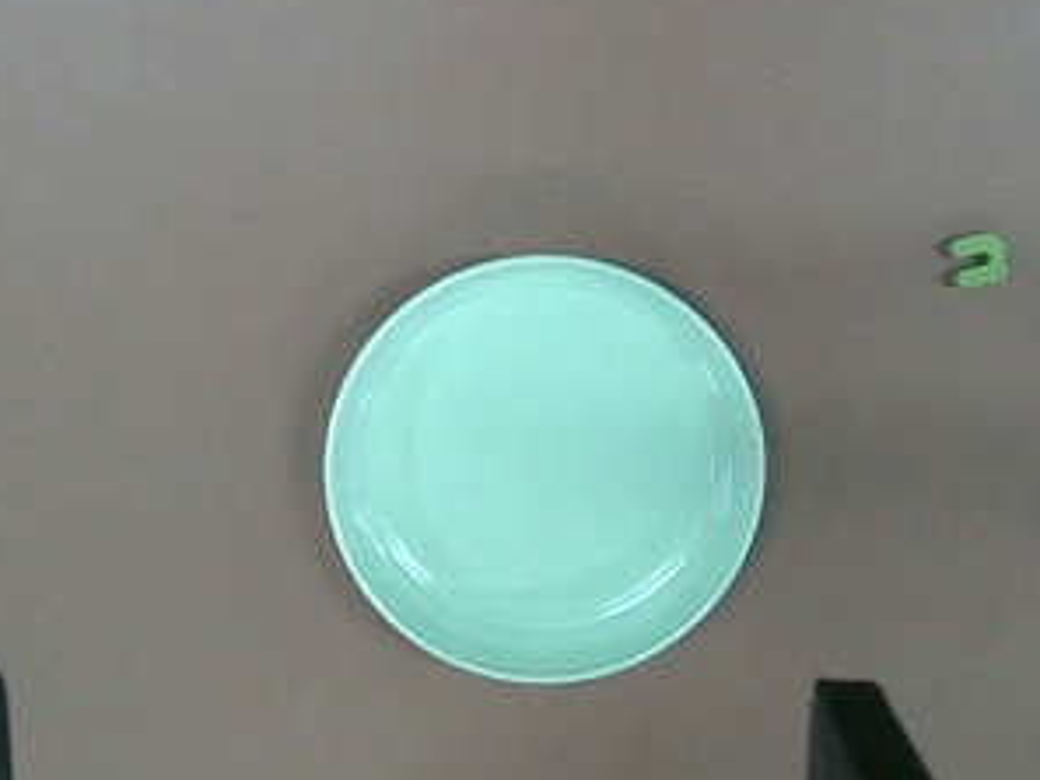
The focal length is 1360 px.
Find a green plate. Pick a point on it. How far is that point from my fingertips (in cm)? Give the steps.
Where the fingertips would meet: at (409, 758), depth ≈ 16.4 cm
Green plate: at (541, 431), depth ≈ 63.3 cm
Forward = object depth - fingertip depth = 63.3 - 16.4 = 46.9 cm
Right of the fingertips ≈ 3.2 cm
Down from the fingertips ≈ 2.4 cm
Total distance = √(forward² + right² + down²) = √(46.9² + 3.2² + 2.4²) = 47.1 cm
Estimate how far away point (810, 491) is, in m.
0.64
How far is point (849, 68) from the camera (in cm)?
62.0
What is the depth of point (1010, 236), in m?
0.63
